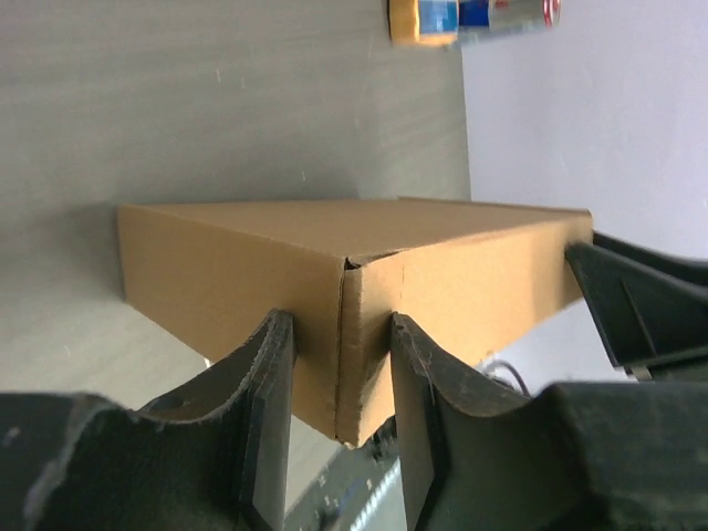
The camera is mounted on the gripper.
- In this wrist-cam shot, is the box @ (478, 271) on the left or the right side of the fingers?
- right
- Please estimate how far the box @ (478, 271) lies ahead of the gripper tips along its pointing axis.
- 0.036 m
